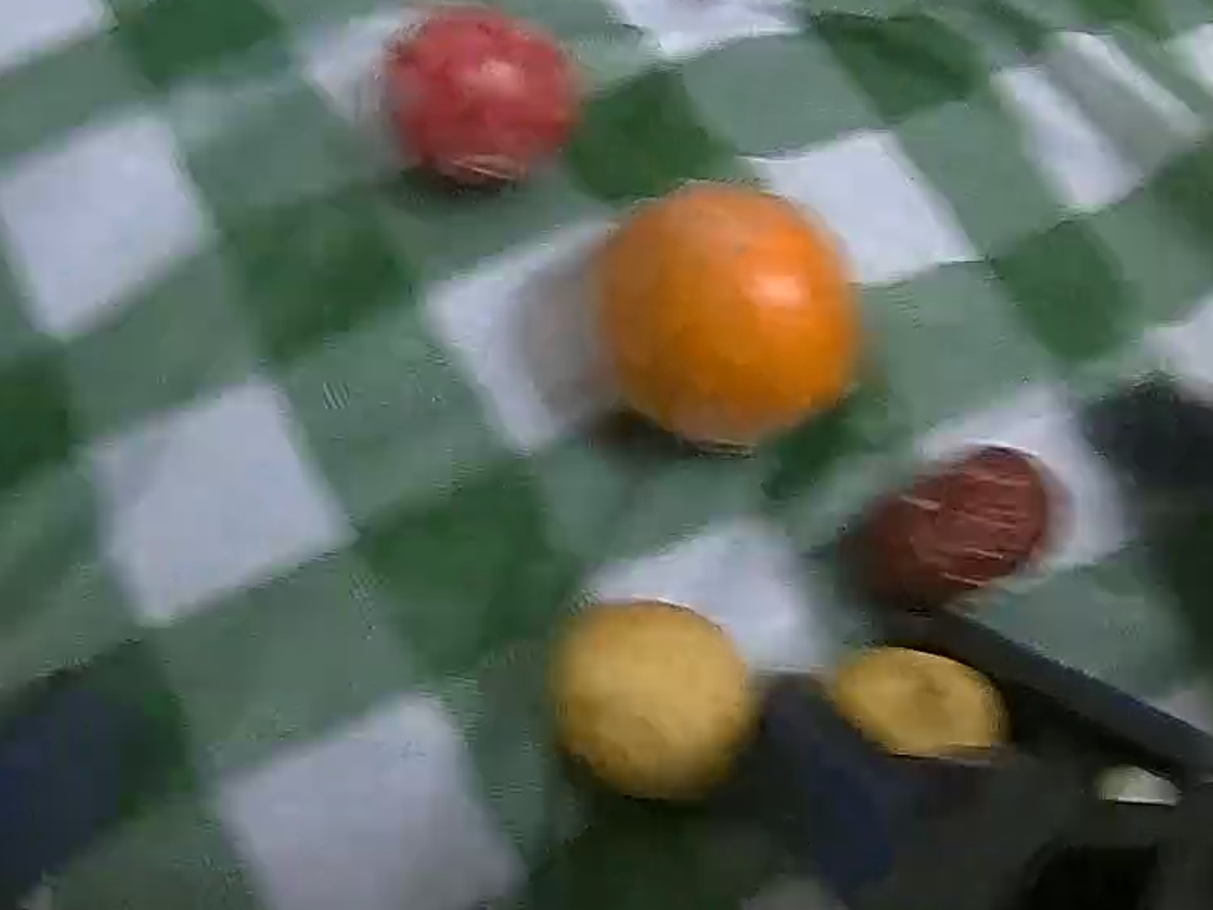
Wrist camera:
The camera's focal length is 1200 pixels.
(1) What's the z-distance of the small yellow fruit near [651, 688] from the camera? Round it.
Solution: That's 6in.
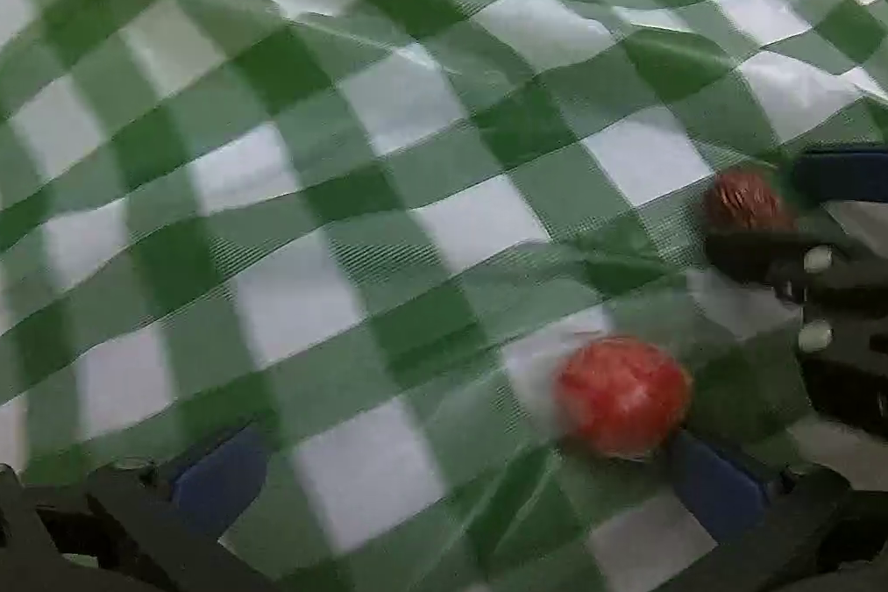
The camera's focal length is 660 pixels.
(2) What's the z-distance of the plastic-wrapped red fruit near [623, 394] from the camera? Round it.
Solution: That's 6in.
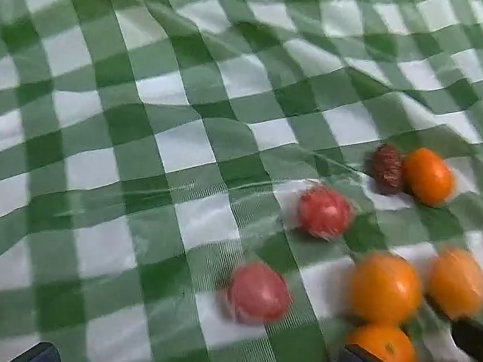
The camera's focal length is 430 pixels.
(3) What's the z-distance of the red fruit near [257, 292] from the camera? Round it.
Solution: That's 8in.
